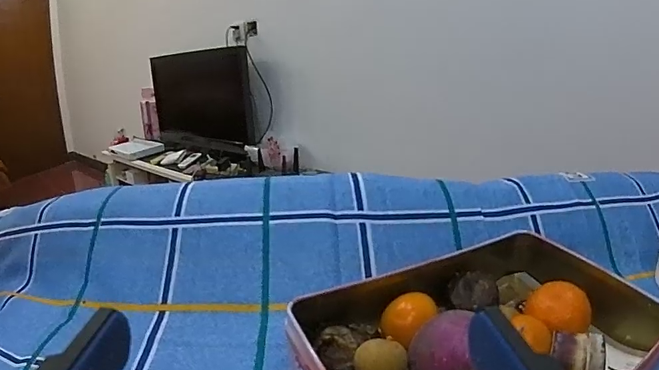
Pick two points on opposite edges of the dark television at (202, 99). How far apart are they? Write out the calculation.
Actual size ≈ 44.6 cm
Edges: (198, 50), (207, 140)
Size in the image = √((207 − 198)² + (140 − 50)²) = 90 px
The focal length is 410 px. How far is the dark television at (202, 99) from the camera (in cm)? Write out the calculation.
Depth = focal length × actual size ÷ size in the image = 410 × 44.6 ÷ 90 = 203.2 cm
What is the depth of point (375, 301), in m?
0.25
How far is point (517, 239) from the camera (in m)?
0.28
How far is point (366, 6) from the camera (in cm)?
136.8
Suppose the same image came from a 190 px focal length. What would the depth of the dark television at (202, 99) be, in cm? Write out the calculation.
Depth = focal length × actual size ÷ size in the image = 190 × 44.6 ÷ 90 = 94.2 cm
